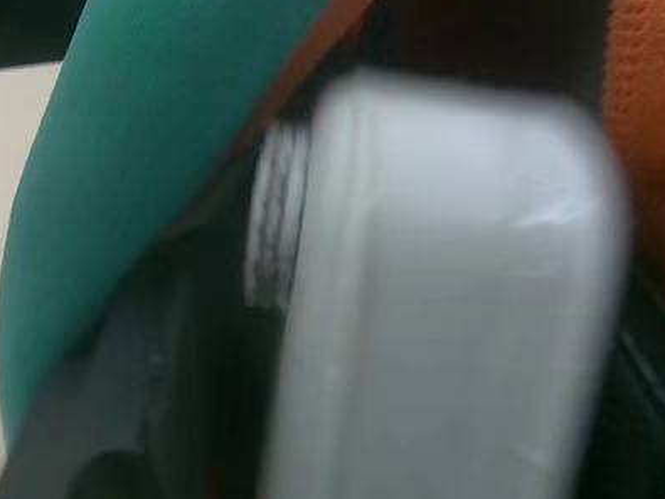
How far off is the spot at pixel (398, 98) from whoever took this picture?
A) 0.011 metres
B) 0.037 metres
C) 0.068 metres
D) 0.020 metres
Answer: C
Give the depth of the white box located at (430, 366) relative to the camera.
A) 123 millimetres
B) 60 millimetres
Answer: B
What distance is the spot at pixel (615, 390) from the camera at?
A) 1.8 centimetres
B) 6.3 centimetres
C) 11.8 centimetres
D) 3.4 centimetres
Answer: B
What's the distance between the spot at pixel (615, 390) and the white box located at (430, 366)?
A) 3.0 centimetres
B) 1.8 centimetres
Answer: B
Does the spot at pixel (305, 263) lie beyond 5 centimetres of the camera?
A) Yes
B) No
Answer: A
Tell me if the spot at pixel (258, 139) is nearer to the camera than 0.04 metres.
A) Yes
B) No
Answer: B
